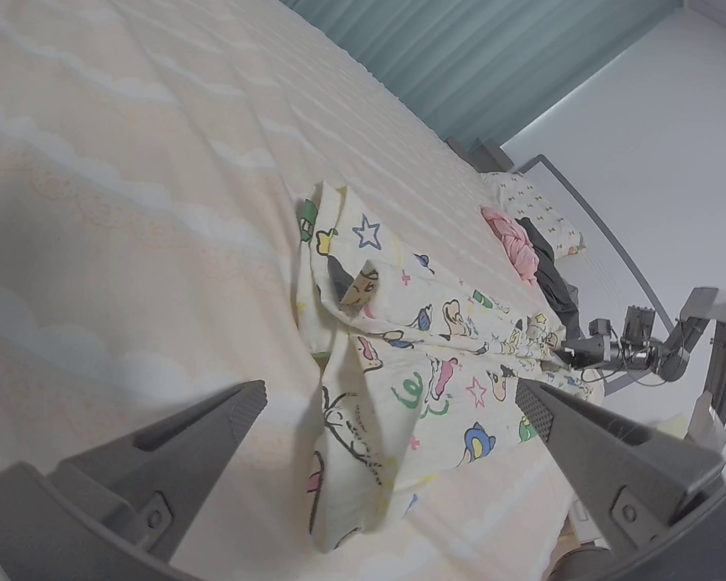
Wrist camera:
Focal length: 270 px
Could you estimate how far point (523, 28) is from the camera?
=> Roughly 88.2 centimeters from the viewpoint.
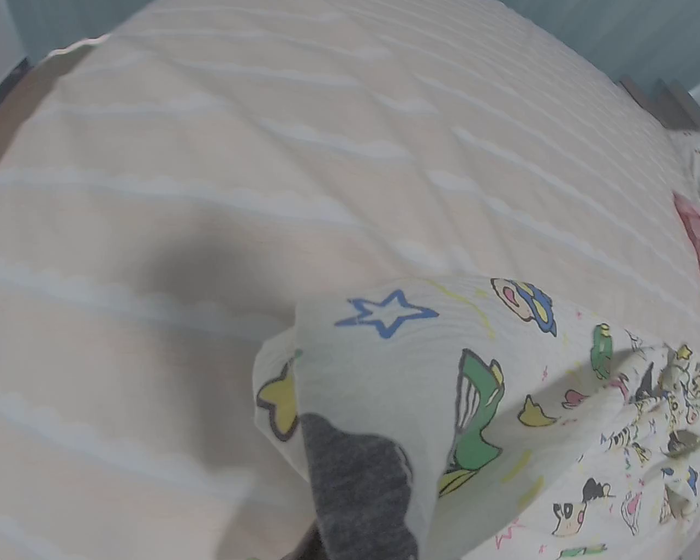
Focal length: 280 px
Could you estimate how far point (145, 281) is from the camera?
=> Roughly 13.7 centimeters from the viewpoint.
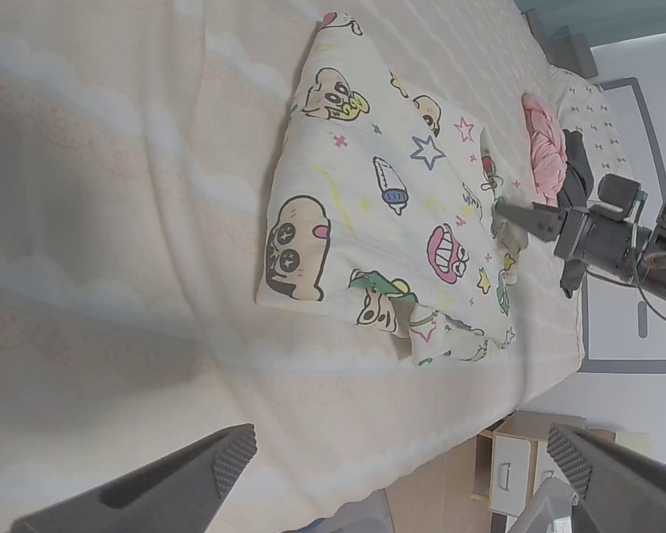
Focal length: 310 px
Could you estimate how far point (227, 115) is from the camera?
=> Roughly 15.7 centimeters from the viewpoint.
